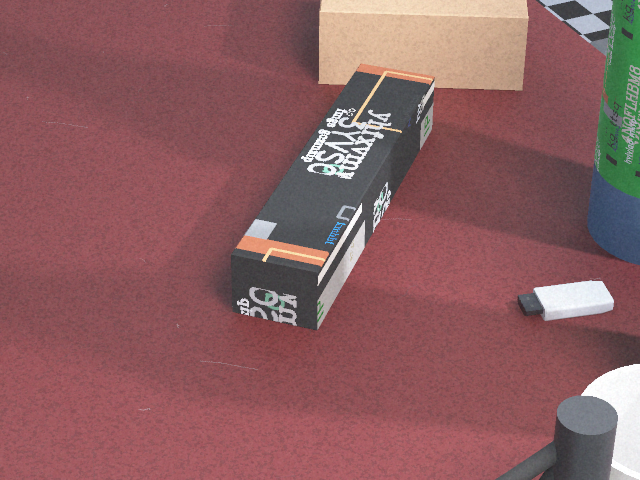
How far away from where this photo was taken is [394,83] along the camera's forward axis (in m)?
0.966

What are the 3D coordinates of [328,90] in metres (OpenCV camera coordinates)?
(0.005, -0.090, 1.033)

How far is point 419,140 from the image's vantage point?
3.180ft

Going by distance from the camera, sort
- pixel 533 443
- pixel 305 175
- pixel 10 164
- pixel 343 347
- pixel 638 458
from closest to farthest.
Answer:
1. pixel 638 458
2. pixel 533 443
3. pixel 343 347
4. pixel 305 175
5. pixel 10 164

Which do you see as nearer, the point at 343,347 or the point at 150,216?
the point at 343,347

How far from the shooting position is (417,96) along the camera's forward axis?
955 millimetres

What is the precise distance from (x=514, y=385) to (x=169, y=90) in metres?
0.332

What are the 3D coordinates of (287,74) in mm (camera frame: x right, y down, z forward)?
(-20, -102, 1048)

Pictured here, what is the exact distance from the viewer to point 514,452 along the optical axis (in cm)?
76.6

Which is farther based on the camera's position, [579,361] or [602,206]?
[602,206]

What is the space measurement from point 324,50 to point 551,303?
25.6cm

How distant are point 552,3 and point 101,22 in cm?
190.9

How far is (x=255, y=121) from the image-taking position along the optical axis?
1.002 metres

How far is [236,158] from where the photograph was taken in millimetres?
968

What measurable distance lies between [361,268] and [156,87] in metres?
0.222

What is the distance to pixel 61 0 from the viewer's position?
3.701ft

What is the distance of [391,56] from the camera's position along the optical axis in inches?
40.32

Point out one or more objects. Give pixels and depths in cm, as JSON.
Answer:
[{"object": "plug", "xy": [567, 300], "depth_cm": 84.7}]
